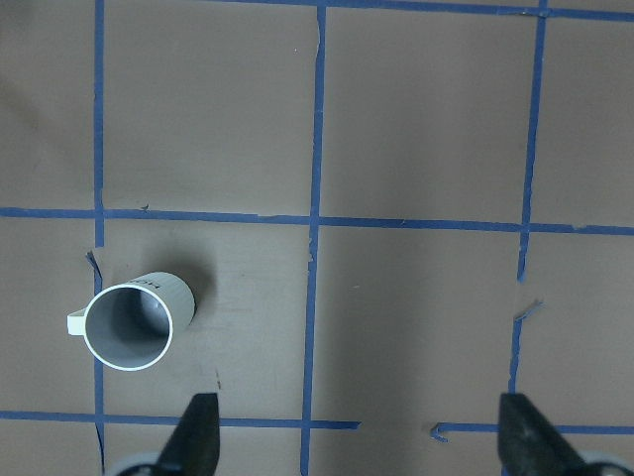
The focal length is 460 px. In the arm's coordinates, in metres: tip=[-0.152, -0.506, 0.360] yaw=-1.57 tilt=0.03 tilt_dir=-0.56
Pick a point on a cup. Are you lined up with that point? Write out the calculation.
Cup: pixel (129, 324)
Spot straight below the gripper: (325, 264)
Gap right in the picture ≈ -0.221 m
Gap up in the picture ≈ -0.062 m
Picture right, in the arm's axes = (cos(yaw), sin(yaw)) = (cos(-1.57), sin(-1.57)) = (0.001, -1.000)
Picture up, in the arm's axes = (-sin(yaw), cos(yaw)) = (1.000, 0.001)
Move = gap right · picture right + gap up · picture up = -0.221 · (0.001, -1.000) + (-0.062) · (1.000, 0.001) = (-0.062, 0.221) m
New position = tip + move = (-0.152, -0.506) + (-0.062, 0.221) = (-0.214, -0.285) m
Distance to move = √((-0.062)² + 0.221²) = 0.230 m
Lined up (within 0.02 m)? 0.230 ≥ 0.02, so no
